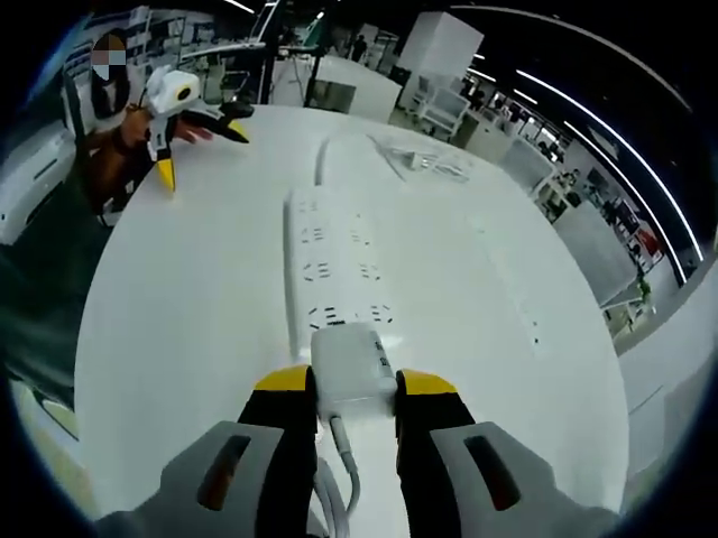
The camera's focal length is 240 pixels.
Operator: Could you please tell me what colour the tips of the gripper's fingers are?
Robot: The tips of the gripper's fingers are yellow.
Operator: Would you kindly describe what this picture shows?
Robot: A gripper holds a white block-shaped item with a cable over a white table in an office, while a person at the left holds another gripper.
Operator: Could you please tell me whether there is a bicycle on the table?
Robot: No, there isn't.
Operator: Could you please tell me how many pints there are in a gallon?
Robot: Eight pints
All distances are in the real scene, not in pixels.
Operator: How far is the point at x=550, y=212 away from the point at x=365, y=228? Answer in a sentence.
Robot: That's roughly 122.2 in.
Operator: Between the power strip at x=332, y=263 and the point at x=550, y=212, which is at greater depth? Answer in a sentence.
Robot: That would be the point at x=550, y=212.
